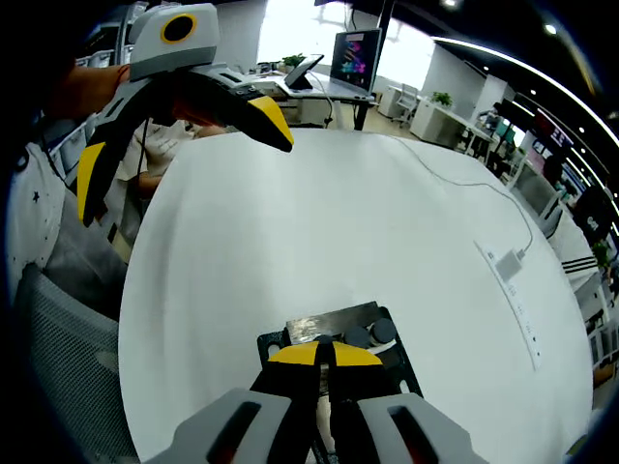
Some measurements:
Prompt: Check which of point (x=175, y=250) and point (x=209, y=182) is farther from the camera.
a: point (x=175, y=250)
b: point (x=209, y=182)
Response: b

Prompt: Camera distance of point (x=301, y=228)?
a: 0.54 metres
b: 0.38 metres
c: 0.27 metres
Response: c

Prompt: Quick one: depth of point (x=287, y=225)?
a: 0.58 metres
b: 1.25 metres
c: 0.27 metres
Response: c

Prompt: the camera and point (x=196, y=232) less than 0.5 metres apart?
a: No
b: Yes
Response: b

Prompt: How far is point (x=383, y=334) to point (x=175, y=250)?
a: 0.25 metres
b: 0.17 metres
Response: a

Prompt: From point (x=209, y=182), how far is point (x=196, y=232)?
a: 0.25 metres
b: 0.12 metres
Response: b

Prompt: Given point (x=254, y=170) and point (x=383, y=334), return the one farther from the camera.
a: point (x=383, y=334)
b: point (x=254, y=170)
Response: b

